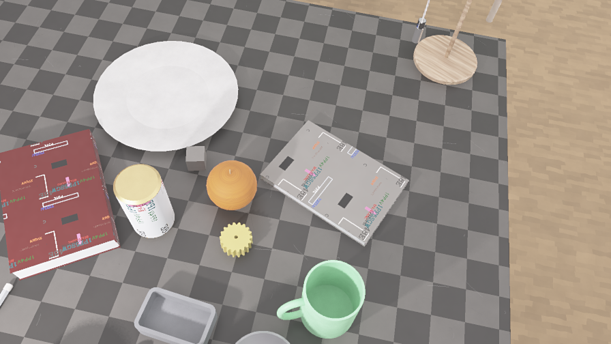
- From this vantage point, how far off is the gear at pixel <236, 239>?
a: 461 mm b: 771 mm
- b
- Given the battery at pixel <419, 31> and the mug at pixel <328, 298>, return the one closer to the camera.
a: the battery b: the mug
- b
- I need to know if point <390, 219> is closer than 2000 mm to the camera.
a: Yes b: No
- a
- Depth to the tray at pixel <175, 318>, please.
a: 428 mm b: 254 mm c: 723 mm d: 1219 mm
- c
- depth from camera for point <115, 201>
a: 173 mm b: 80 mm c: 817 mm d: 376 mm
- c
